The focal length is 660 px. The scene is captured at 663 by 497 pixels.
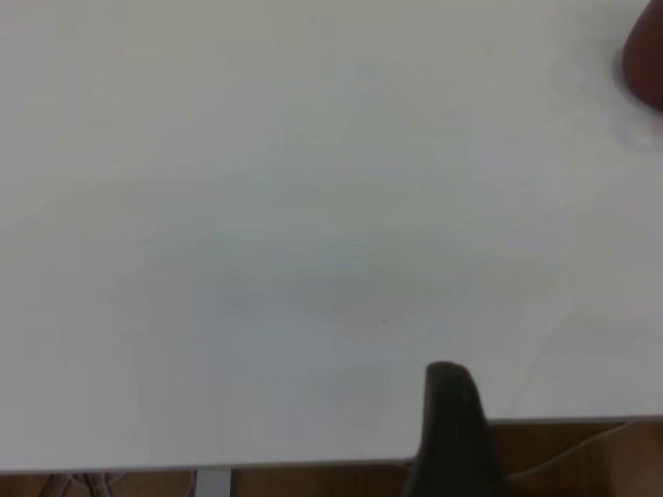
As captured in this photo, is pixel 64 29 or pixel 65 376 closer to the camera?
pixel 65 376

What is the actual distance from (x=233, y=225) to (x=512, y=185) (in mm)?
224

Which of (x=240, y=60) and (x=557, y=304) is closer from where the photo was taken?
(x=557, y=304)

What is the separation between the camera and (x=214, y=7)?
622mm

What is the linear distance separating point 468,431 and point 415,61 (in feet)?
1.741

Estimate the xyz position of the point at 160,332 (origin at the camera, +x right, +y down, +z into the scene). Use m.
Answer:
(-0.123, 0.061, 0.480)

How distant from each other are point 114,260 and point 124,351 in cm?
7.3

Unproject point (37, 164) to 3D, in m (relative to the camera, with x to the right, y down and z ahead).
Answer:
(-0.237, -0.068, 0.546)

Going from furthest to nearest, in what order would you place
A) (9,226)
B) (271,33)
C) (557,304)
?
(271,33)
(9,226)
(557,304)

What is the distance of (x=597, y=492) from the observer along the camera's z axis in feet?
3.610

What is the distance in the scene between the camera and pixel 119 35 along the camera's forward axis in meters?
0.608

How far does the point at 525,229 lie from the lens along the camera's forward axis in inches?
20.23

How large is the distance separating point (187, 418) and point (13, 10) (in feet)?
1.387

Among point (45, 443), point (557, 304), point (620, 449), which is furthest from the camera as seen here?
point (620, 449)

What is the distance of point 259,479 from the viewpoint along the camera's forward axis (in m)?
1.108

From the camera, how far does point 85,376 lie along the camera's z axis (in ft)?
1.531

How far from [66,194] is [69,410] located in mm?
174

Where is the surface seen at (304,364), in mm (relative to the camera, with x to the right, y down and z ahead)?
(-19, 82, 468)

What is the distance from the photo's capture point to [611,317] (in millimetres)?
481

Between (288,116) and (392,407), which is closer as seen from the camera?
(392,407)

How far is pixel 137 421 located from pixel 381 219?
9.06 inches

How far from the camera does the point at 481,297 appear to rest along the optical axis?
19.24 inches

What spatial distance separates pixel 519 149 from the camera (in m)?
0.548
